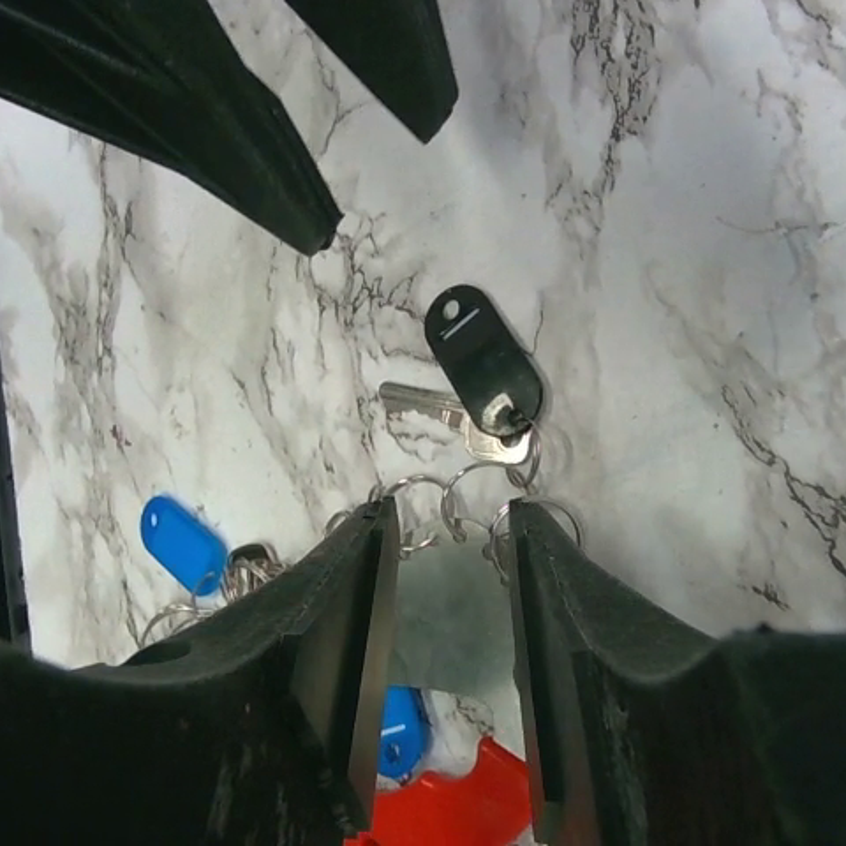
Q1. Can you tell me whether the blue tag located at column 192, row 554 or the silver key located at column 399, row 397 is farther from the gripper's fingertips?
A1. blue tag

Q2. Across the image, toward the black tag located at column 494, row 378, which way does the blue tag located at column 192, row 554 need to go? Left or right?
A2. right

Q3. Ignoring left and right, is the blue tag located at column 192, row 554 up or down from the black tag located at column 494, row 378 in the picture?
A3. down

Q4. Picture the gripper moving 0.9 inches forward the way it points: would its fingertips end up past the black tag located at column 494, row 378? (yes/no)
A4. No.

